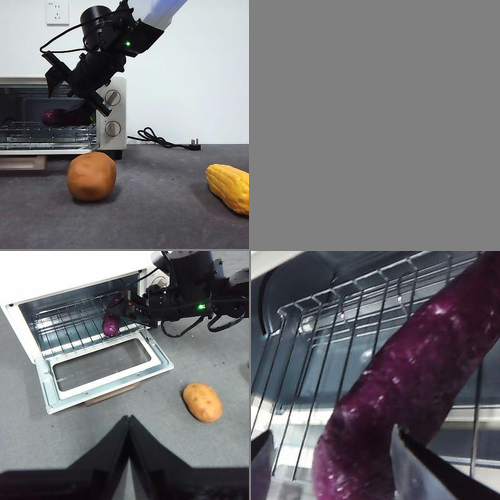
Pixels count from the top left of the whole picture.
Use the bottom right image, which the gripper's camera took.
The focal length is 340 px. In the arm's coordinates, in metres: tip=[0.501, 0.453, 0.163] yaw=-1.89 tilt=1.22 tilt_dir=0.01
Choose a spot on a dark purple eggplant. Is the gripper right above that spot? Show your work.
Dark purple eggplant: at (413, 388)
Going straight down, the gripper lands at: (335, 437)
Error right in the image ~ 0.030 m
Error up in the image ~ 0.016 m
Image right, in the arm's axes = (cos(yaw), sin(yaw)) = (cos(-1.89), sin(-1.89)) = (-0.314, -0.949)
Image up, in the arm's axes = (-sin(yaw), cos(yaw)) = (0.949, -0.314)
Move = error right * image right + error up * image up = 0.030 * (-0.314, -0.949) + 0.016 * (0.949, -0.314) = (0.006, -0.033) m
New position = tip + move = (0.501, 0.453) + (0.006, -0.033) = (0.507, 0.420) m
Distance to move = sqrt(0.006**2 + (-0.033)**2) = 0.034 m
Lined up (within 0.02 m)? 0.034 >= 0.02, so no
